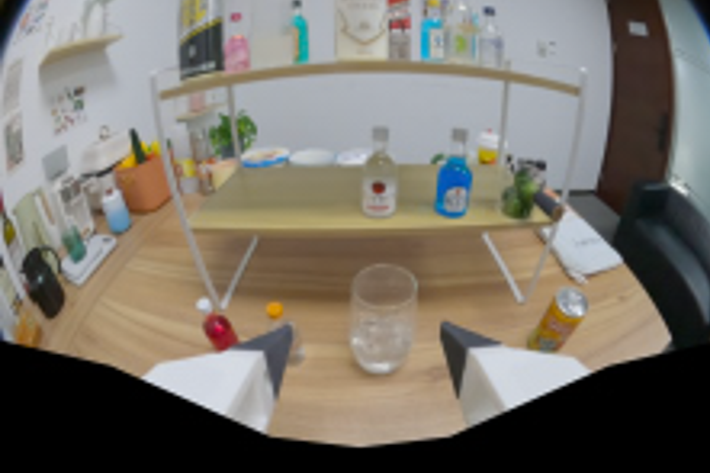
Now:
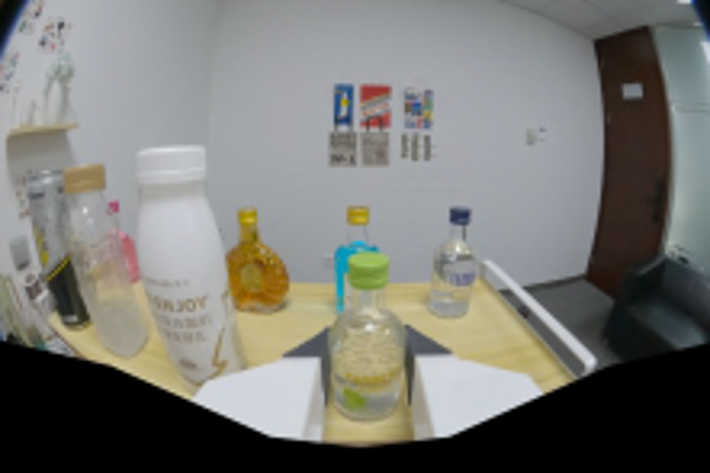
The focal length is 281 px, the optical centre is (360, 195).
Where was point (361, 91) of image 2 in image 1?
out of view
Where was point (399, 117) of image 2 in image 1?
[419, 21]
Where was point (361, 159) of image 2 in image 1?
hidden
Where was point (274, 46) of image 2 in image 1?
out of view
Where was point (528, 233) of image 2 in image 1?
[541, 138]
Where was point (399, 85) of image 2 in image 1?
out of view
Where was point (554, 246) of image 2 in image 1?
[565, 155]
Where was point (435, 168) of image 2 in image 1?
hidden
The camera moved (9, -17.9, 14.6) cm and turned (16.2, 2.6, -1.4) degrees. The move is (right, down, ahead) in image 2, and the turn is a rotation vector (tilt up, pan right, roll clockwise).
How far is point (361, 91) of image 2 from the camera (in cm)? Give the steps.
Match in image 1: out of view, so can't triangulate
Estimated depth: about 183.9 cm
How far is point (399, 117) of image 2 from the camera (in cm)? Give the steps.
Match in image 1: (419, 21)
Lens distortion: too large to triangulate
Estimated depth: about 187.6 cm
